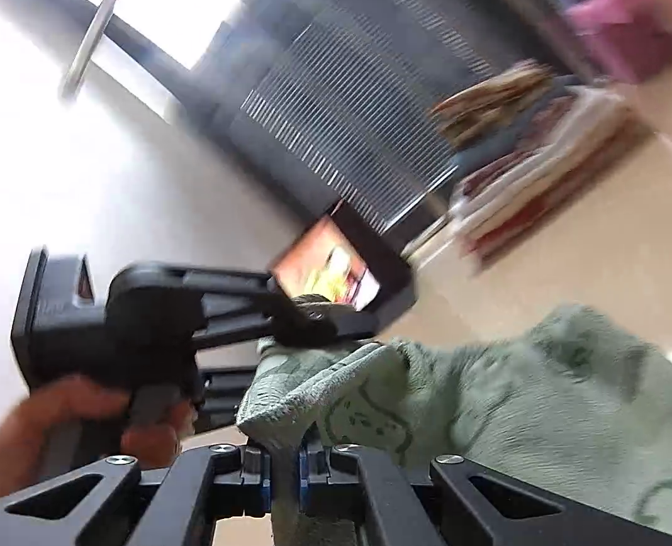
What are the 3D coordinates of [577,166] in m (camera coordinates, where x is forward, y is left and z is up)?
(0.458, -0.266, 0.120)

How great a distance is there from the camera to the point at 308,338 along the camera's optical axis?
0.232m

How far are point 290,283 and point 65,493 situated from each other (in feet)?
2.532

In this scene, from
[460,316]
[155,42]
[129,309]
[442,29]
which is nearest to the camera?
[129,309]

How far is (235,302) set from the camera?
21.7 cm

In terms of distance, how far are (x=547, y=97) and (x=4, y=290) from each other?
2.696 feet

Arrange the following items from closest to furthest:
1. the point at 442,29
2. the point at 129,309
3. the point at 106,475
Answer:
the point at 106,475
the point at 129,309
the point at 442,29

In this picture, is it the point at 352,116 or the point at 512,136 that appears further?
the point at 352,116

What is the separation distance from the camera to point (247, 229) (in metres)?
1.048

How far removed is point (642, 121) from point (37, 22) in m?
1.329

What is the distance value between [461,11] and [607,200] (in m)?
0.539

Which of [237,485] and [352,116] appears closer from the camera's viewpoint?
[237,485]

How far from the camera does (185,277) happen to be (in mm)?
201

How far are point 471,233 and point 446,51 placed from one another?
45.0 cm

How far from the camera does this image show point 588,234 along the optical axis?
36.8 cm

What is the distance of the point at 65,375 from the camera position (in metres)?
0.202

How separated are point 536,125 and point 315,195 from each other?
56.3 cm

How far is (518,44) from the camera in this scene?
2.387 ft

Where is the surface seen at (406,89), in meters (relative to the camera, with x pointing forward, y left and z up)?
(0.811, -0.133, 0.336)

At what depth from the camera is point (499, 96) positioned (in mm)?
510

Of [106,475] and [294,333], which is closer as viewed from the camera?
[106,475]

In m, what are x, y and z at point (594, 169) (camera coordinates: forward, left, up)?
(0.450, -0.284, 0.117)

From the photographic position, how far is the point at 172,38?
87.5cm
